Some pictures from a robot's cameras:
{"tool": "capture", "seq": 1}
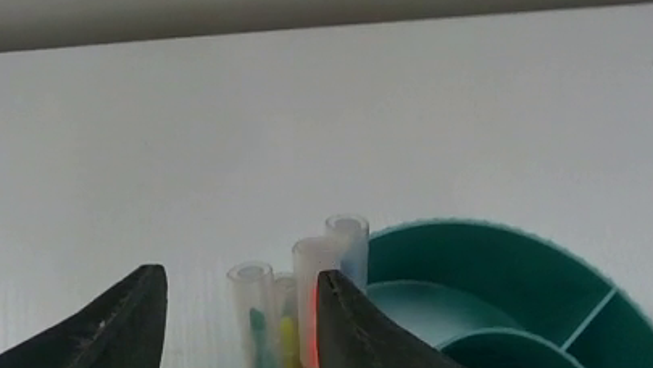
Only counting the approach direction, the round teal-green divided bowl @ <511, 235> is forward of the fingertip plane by 52 millimeters.
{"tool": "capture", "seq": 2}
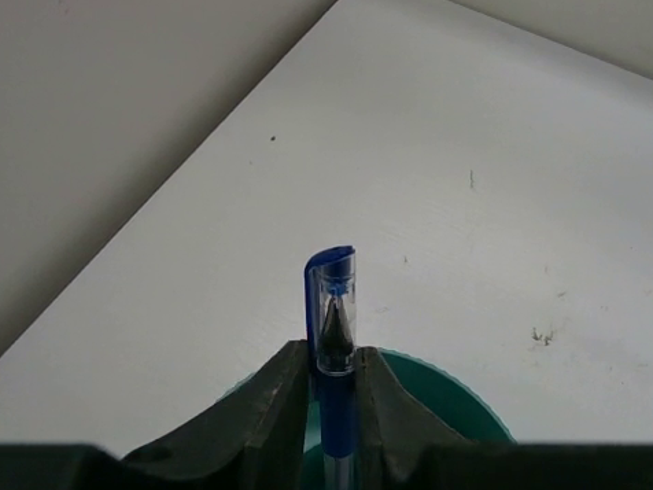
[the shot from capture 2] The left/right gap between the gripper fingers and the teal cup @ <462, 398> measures 54 millimeters to the right.
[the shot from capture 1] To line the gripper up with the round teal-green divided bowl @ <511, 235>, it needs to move 93 millimeters to the right.
